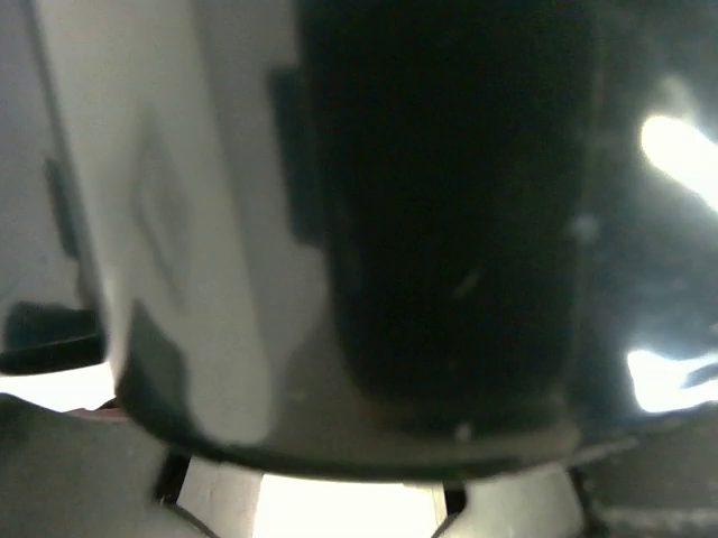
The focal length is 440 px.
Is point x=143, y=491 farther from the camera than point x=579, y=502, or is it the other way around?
Point x=143, y=491, I'd say.
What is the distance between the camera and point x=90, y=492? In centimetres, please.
Close to 4.7 cm.
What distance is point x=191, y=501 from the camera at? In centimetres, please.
Looks like 6.9 cm.
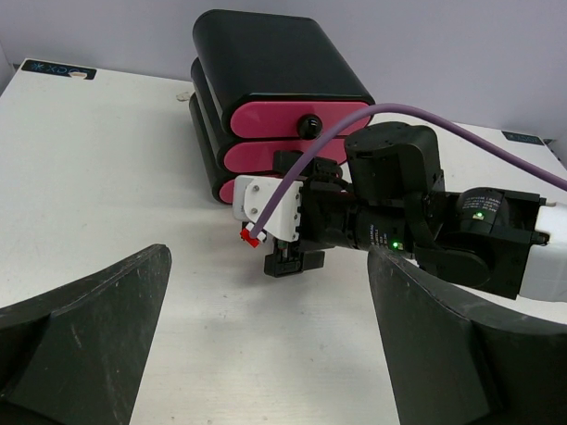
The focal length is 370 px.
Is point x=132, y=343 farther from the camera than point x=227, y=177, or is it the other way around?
Point x=227, y=177, I'd say.
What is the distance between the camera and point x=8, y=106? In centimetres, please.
Close to 53.2 cm.
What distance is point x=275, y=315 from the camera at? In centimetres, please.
Looks like 42.9 cm.
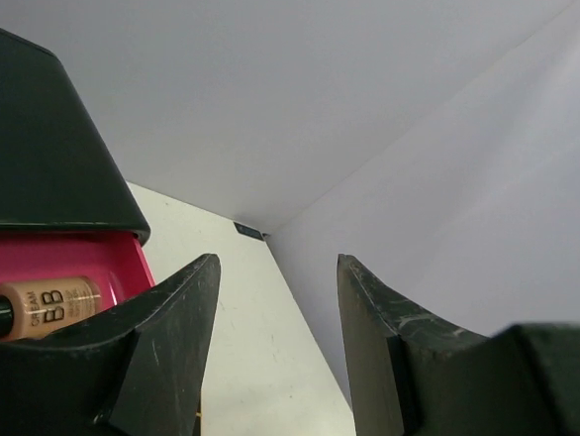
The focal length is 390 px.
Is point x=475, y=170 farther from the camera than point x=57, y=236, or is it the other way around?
Point x=475, y=170, I'd say.
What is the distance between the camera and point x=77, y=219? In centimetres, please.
Close to 25.0 cm.
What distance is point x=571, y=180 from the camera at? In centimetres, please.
Looks like 74.1 cm.
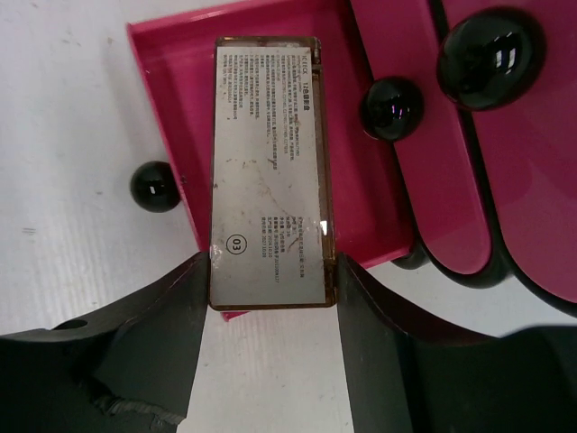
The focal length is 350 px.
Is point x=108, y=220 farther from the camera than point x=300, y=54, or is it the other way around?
Point x=108, y=220, I'd say.
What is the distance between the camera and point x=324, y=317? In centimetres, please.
Close to 26.2 cm.
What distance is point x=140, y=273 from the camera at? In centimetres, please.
Looks like 22.8 cm.
